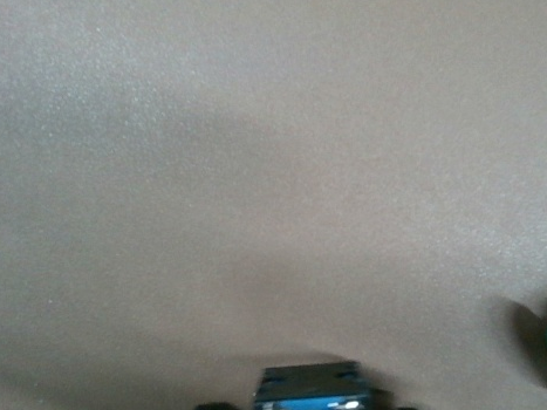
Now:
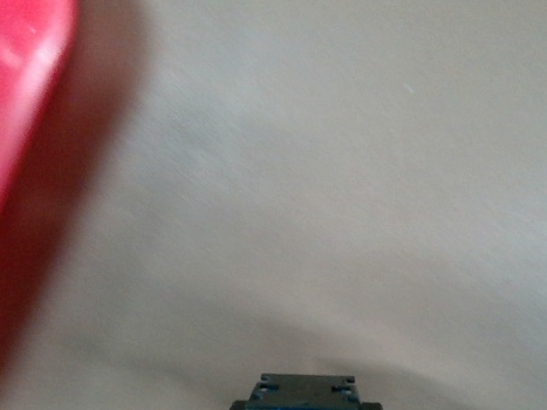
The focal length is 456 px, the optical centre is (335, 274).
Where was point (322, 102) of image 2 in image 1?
out of view
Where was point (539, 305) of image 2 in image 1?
[310, 31]
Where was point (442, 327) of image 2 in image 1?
[180, 64]
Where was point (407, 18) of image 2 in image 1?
out of view
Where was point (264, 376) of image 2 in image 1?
moved
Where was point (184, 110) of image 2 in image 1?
out of view
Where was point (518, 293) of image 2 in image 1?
[281, 13]
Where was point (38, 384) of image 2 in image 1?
out of view
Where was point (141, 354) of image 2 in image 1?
out of view
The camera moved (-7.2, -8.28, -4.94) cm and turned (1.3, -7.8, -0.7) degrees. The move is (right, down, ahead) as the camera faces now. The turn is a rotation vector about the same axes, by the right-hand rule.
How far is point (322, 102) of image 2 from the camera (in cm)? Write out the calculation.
Same point in image 1: out of view, so can't triangulate
Depth by eye ≈ 18.4 cm
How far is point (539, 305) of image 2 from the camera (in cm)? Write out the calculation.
Same point in image 1: (310, 31)
Lens distortion: small
With the camera's turn undone = (310, 31) rotated by (-1.3, 7.8, 0.7) degrees = (375, 44)
Disparity in y = 44 - 305 = -261 px
Pixels from centre = 44 - 274 = -230 px
Depth = (focal length · move down - pixels from centre · move ahead) / disparity = (456 · (-8.28) - (-230) · (-4.94)) / (-261) = (-3775.68 - 1136.2) / (-261) = -4911.88 / (-261) = 18.8 cm
